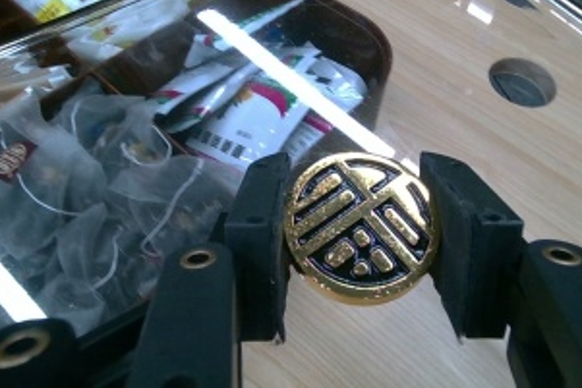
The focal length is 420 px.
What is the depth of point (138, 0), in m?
0.264
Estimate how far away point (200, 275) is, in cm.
6.4
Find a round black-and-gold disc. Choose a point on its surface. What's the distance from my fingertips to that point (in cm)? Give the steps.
Where the fingertips would meet: pixel (353, 180), depth: about 11.2 cm
Round black-and-gold disc: pixel (362, 236), depth: about 8.9 cm
Forward = object depth - fingertip depth = 8.9 - 11.2 = -2.3 cm
Right of the fingertips: about 0.0 cm
Down from the fingertips: about 1.0 cm
Total distance = sqrt(forward^2 + right^2 + down^2) = sqrt((-2.3)^2 + 0.0^2 + 1.0^2) = 2.5 cm
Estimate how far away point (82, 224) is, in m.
0.175
